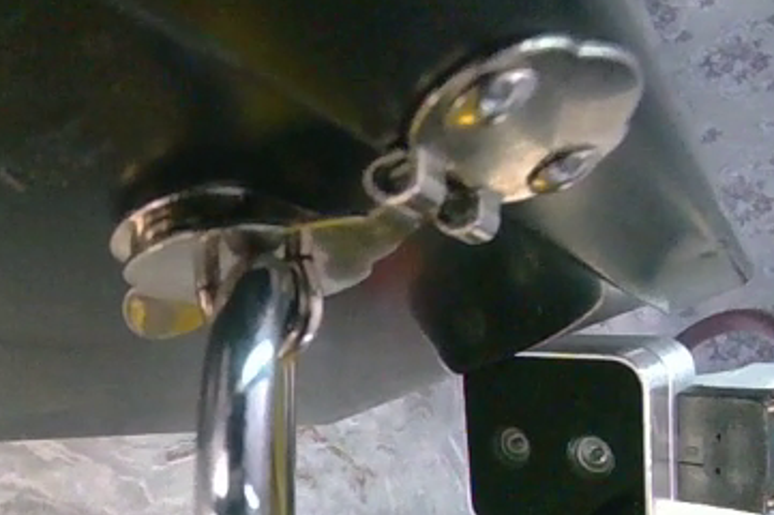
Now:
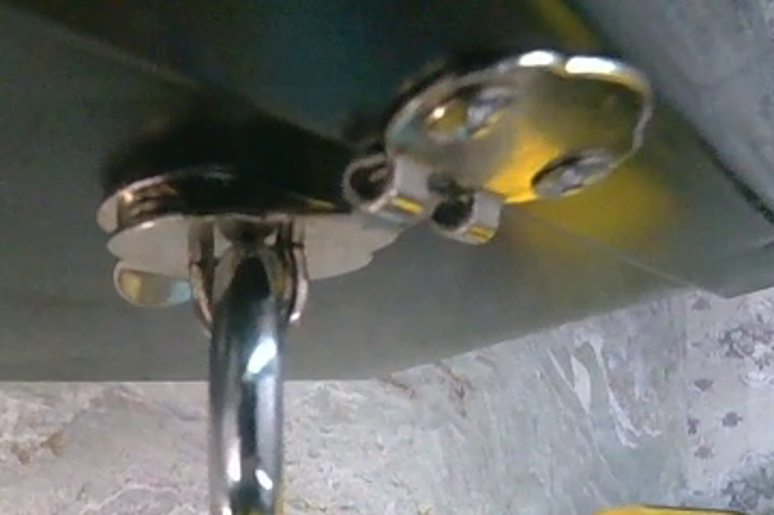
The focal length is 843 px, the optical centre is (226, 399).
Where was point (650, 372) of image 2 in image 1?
hidden
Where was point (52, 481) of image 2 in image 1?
out of view
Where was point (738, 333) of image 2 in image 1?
hidden
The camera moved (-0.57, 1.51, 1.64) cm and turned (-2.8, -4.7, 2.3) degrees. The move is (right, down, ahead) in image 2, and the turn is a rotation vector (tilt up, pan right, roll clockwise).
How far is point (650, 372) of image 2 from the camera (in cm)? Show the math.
In image 1: hidden, so can't triangulate
Estimated depth ≈ 53.4 cm
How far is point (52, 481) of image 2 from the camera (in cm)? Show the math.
In image 1: out of view, so can't triangulate
Estimated depth ≈ 16.2 cm
